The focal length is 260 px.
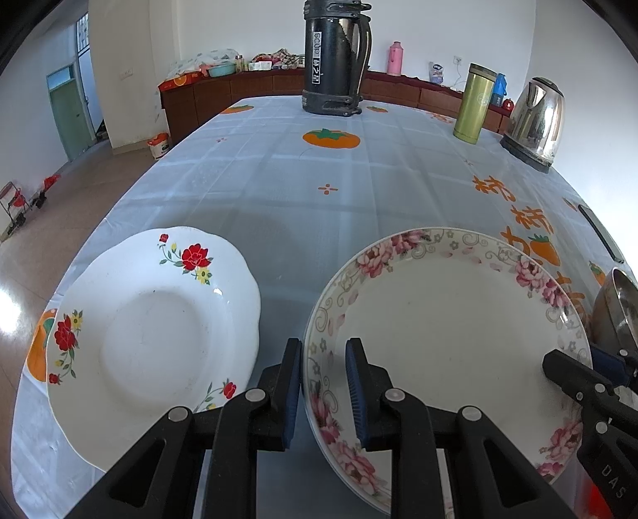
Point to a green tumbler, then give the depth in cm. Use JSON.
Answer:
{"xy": [473, 106], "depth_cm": 39.3}

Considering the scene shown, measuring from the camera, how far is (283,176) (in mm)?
282

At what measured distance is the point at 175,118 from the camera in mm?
2013

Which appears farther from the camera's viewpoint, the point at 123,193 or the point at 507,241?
the point at 123,193

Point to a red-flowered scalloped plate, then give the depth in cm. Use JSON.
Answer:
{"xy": [152, 335], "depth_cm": 14.4}

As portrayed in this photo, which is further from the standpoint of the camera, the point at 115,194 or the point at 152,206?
the point at 115,194

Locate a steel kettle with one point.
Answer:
(535,118)

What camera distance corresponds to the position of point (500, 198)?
0.287 meters

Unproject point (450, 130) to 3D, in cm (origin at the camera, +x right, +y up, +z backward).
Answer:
(30.6, 31.0, -49.1)

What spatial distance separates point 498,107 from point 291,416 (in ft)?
8.887

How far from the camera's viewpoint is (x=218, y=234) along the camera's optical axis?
0.214m

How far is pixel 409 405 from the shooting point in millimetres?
65

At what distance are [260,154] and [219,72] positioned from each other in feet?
7.594

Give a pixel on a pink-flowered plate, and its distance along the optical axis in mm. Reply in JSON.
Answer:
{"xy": [444, 326], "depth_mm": 142}

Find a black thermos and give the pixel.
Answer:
(336, 56)

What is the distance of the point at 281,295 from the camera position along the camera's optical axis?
0.565 feet

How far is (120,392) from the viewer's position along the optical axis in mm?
113

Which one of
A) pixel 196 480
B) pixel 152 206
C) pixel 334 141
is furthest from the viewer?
pixel 334 141

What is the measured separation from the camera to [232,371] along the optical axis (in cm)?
11.3

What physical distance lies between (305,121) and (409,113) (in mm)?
301

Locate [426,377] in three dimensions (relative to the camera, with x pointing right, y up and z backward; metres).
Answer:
(0.061, -0.065, -0.124)

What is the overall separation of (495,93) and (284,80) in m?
1.990
